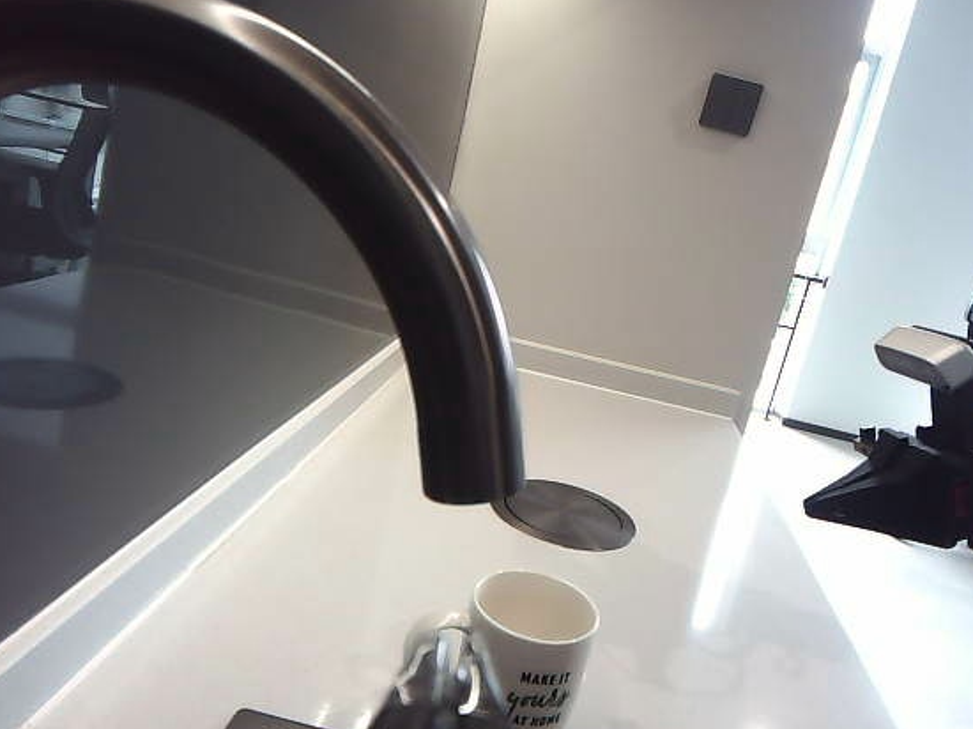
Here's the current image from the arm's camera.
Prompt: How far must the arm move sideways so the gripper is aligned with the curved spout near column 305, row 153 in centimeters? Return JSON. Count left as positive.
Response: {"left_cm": 3.8}

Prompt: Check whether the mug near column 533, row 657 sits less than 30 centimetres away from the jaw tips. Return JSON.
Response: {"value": false}

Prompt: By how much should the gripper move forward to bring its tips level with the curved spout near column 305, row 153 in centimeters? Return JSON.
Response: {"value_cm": 9.7}

